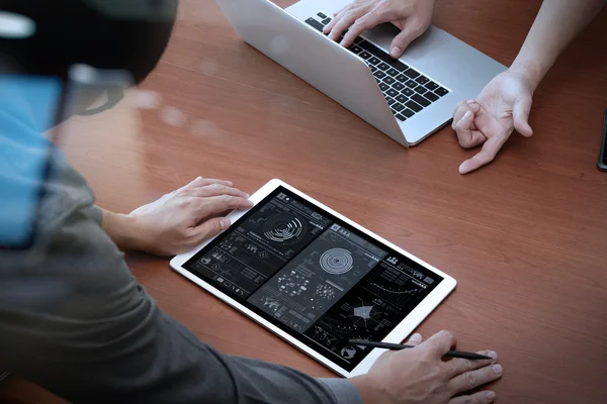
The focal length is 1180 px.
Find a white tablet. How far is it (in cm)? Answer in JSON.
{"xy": [317, 279], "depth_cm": 138.4}
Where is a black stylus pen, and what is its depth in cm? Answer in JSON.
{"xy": [406, 346], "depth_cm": 132.7}
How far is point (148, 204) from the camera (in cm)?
145.6
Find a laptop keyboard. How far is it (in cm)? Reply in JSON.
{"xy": [393, 77], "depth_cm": 160.6}
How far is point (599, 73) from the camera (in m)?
1.628
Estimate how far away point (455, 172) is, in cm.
150.7
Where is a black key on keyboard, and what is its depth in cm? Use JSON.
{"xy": [382, 56], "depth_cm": 163.7}
